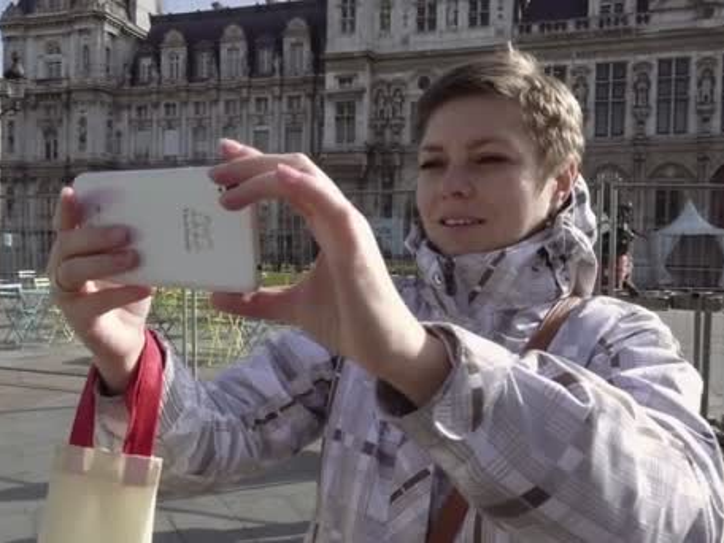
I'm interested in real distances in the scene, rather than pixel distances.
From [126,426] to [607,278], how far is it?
5.14m

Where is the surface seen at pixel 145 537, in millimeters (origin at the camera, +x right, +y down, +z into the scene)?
(-325, 399, 1102)

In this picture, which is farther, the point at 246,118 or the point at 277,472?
the point at 246,118

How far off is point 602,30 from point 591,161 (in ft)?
17.4

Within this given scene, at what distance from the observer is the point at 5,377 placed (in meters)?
7.63

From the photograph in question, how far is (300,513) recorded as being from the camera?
3.93 metres

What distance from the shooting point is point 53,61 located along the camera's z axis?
41.2m

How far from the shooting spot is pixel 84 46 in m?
40.7

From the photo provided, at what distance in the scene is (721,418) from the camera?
5.76 meters

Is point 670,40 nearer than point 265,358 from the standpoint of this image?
No

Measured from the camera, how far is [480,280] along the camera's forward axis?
1.16m

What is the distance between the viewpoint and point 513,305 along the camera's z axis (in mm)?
1161

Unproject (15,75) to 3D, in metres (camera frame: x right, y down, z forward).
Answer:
(-6.80, -3.85, 14.26)

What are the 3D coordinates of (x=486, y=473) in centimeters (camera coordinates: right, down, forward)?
(13, 21, 78)

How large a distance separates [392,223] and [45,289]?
6.23 metres

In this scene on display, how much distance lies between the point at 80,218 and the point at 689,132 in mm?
33142

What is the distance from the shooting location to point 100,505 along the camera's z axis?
1.07 m

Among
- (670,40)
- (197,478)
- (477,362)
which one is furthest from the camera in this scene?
(670,40)

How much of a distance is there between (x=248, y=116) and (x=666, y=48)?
803 inches

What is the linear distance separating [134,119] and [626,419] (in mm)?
43643

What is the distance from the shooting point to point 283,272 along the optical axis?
700 cm

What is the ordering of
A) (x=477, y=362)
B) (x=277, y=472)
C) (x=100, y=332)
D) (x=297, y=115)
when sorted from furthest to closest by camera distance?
(x=297, y=115) > (x=277, y=472) > (x=100, y=332) > (x=477, y=362)

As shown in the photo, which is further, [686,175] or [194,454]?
[686,175]
